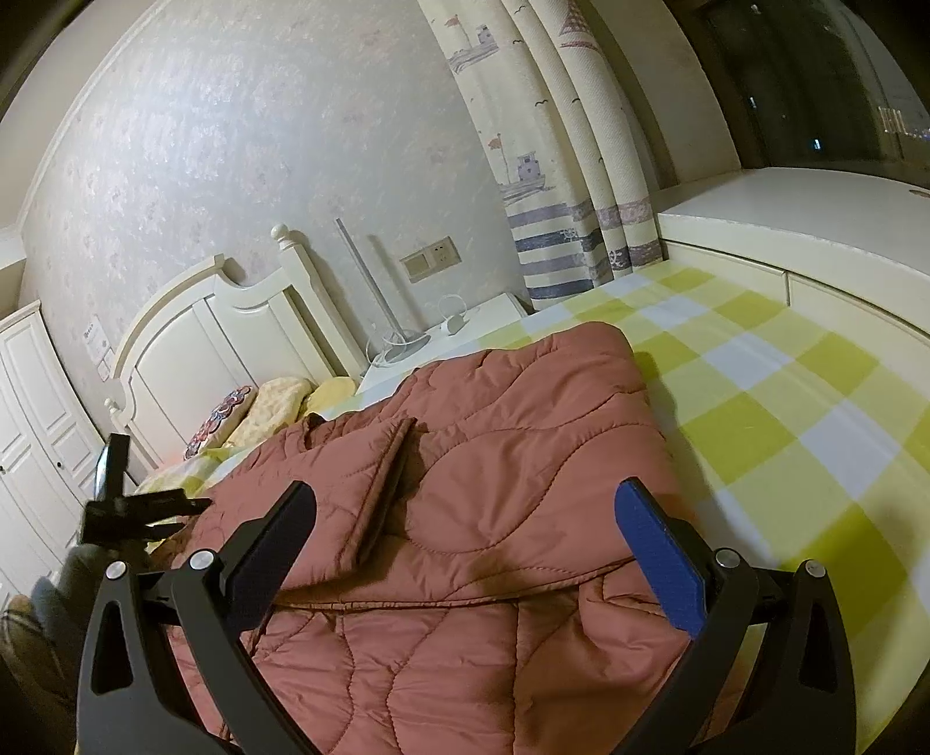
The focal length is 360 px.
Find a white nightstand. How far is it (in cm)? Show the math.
Pixel: (501, 310)
Endpoints: (360, 385), (521, 306)
Size in pixels = √((521 − 360)² + (385 − 306)²) = 179 px
True size ≈ 52.7 cm
Distance = focal length × true size ÷ size in pixels = 360 × 52.7 ÷ 179 = 106.0 cm
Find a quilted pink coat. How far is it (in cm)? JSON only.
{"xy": [466, 601], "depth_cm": 14.0}
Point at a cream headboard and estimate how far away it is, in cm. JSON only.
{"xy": [208, 337], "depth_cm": 115.4}
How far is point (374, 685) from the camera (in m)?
0.119
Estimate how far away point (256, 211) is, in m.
0.997
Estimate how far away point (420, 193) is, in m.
1.010
